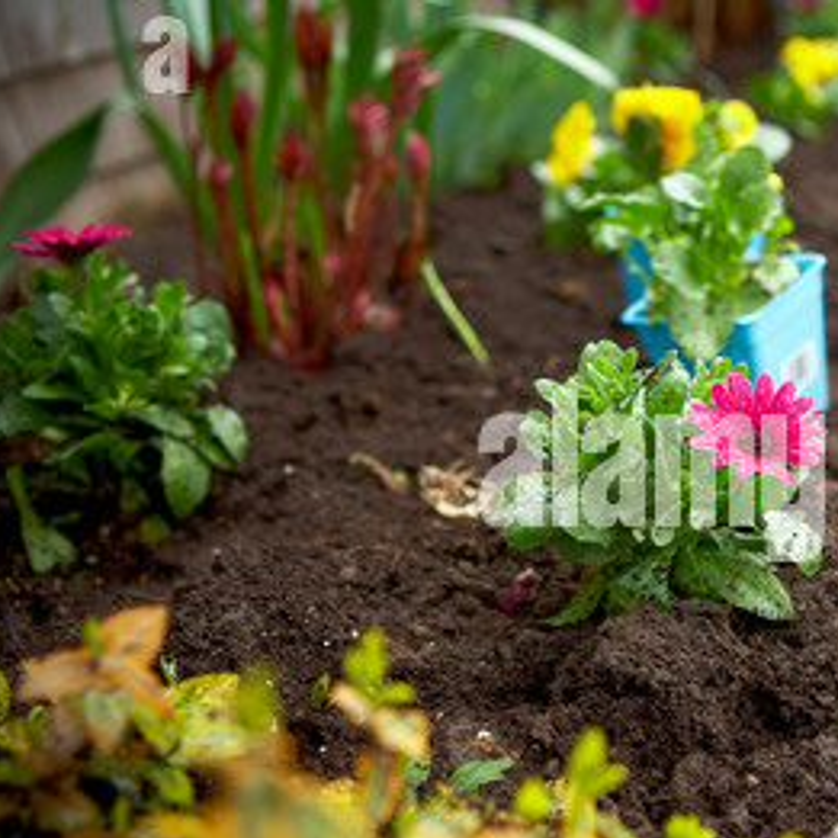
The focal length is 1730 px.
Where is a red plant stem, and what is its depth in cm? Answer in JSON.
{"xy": [194, 197], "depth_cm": 107.8}
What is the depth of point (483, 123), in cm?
139.9
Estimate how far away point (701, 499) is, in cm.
77.0
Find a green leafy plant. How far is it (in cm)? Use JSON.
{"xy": [653, 492], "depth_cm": 77.3}
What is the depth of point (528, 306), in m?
1.24
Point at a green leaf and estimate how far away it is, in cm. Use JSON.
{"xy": [30, 207], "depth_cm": 109.6}
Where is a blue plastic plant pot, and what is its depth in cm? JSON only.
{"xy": [765, 335], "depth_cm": 93.6}
